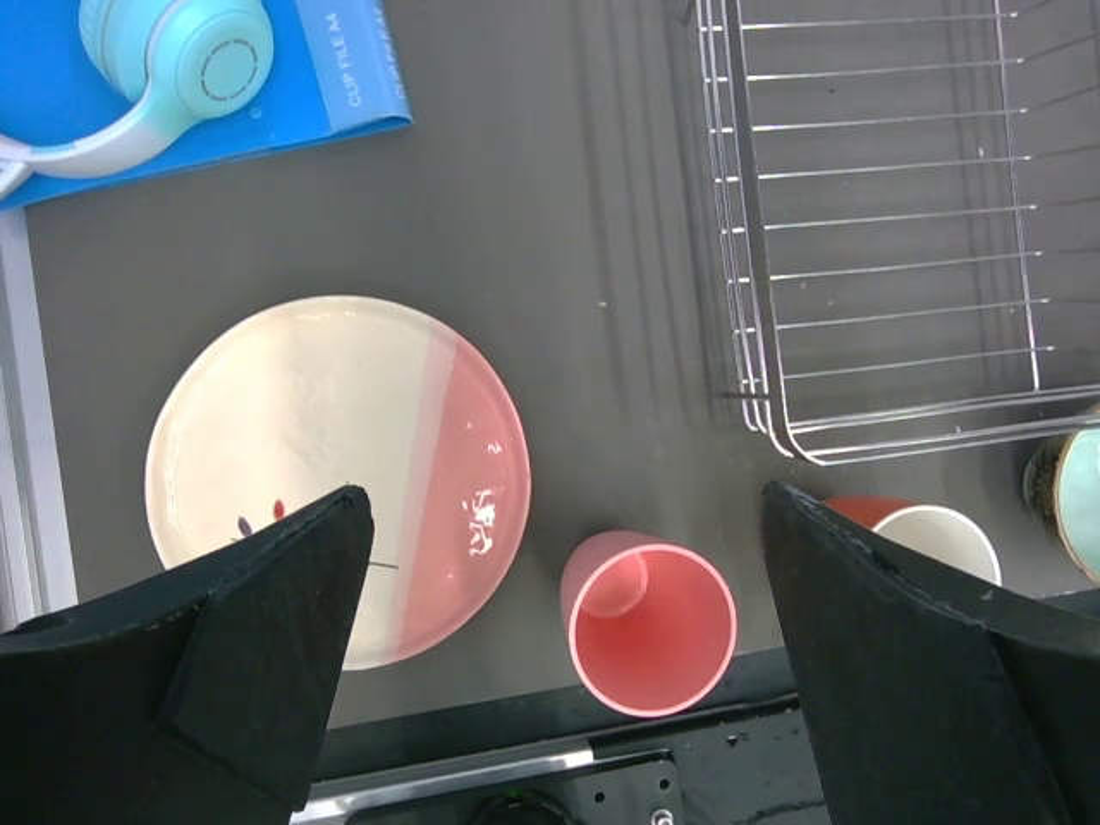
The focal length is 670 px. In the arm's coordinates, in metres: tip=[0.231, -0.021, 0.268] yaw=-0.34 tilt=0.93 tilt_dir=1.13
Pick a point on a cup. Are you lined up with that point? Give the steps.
Cup: pixel (647, 609)
Spot straight below the gripper: (511, 470)
Error right in the picture ≈ 0.077 m
Error up in the picture ≈ -0.080 m
Picture right, in the arm's axes = (cos(yaw), sin(yaw)) = (cos(-0.34), sin(-0.34)) = (0.943, -0.333)
Picture up, in the arm's axes = (-sin(yaw), cos(yaw)) = (0.333, 0.943)
Move = error right × picture right + error up × picture up = 0.077 × (0.943, -0.333) + (-0.080) × (0.333, 0.943) = (0.046, -0.101) m
Target = tip + move = (0.231, -0.021) + (0.046, -0.101) = (0.277, -0.122) m
Distance to move = √(0.046² + (-0.101)²) = 0.111 m
Lined up (within 0.02 m)? 0.111 ≥ 0.02, so no
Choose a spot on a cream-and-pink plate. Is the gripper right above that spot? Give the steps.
Cream-and-pink plate: pixel (322, 394)
Spot straight below the gripper: (511, 470)
Error right in the picture ≈ -0.108 m
Error up in the picture ≈ 0.044 m
Picture right, in the arm's axes = (cos(yaw), sin(yaw)) = (cos(-0.34), sin(-0.34)) = (0.943, -0.333)
Picture up, in the arm's axes = (-sin(yaw), cos(yaw)) = (0.333, 0.943)
Move = error right × picture right + error up × picture up = -0.108 × (0.943, -0.333) + 0.044 × (0.333, 0.943) = (-0.087, 0.077) m
Target = tip + move = (0.231, -0.021) + (-0.087, 0.077) = (0.144, 0.056) m
Distance to move = √((-0.087)² + 0.077²) = 0.116 m
Lined up (within 0.02 m)? 0.116 ≥ 0.02, so no
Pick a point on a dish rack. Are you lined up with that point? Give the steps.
Dish rack: pixel (903, 146)
Spot straight below the gripper: (511, 470)
Error right in the picture ≈ 0.252 m
Error up in the picture ≈ 0.207 m
Picture right, in the arm's axes = (cos(yaw), sin(yaw)) = (cos(-0.34), sin(-0.34)) = (0.943, -0.333)
Picture up, in the arm's axes = (-sin(yaw), cos(yaw)) = (0.333, 0.943)
Move = error right × picture right + error up × picture up = 0.252 × (0.943, -0.333) + 0.207 × (0.333, 0.943) = (0.307, 0.111) m
Target = tip + move = (0.231, -0.021) + (0.307, 0.111) = (0.538, 0.090) m
Distance to move = √(0.307² + 0.111²) = 0.326 m
Lined up (within 0.02 m)? 0.326 ≥ 0.02, so no
